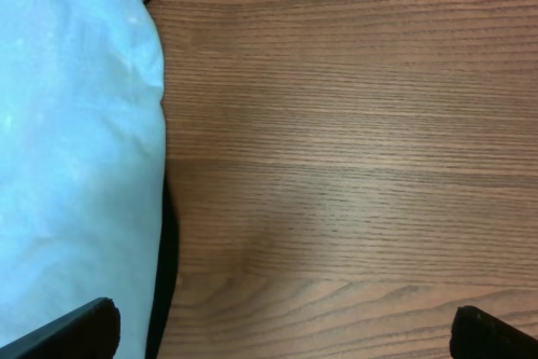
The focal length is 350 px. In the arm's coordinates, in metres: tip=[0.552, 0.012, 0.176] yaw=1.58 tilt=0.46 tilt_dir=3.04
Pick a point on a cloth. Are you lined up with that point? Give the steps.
Cloth: at (53, 66)
Where the gripper would land: (273, 237)
Error right in the picture ≈ -0.150 m
Error up in the picture ≈ 0.118 m
Picture right, in the arm's axes = (cos(yaw), sin(yaw)) = (cos(1.58), sin(1.58)) = (-0.009, 1.000)
Picture up, in the arm's axes = (-sin(yaw), cos(yaw)) = (-1.000, -0.009)
Move = error right · picture right + error up · picture up = -0.150 · (-0.009, 1.000) + 0.118 · (-1.000, -0.009) = (-0.117, -0.151) m
New position = tip + move = (0.552, 0.012) + (-0.117, -0.151) = (0.435, -0.139) m
Distance to move = √((-0.117)² + (-0.151)²) = 0.191 m
Lined up (within 0.02 m)? 0.191 ≥ 0.02, so no
